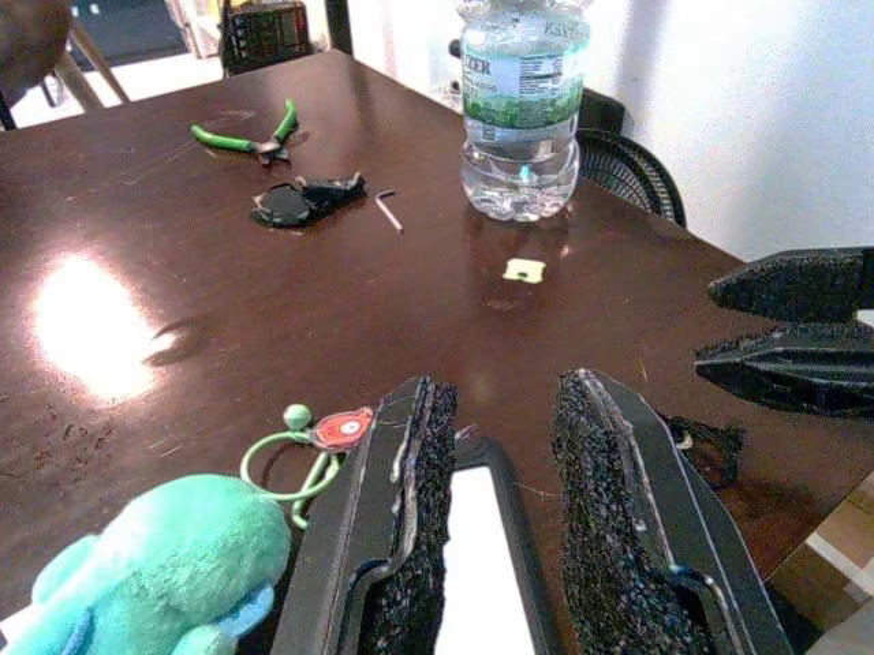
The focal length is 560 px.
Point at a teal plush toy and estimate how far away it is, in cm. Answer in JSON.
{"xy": [152, 573], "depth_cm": 16.5}
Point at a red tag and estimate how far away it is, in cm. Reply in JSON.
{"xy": [321, 437], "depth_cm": 25.1}
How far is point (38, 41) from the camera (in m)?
0.84
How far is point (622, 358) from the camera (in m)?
0.29
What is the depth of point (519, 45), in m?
0.30
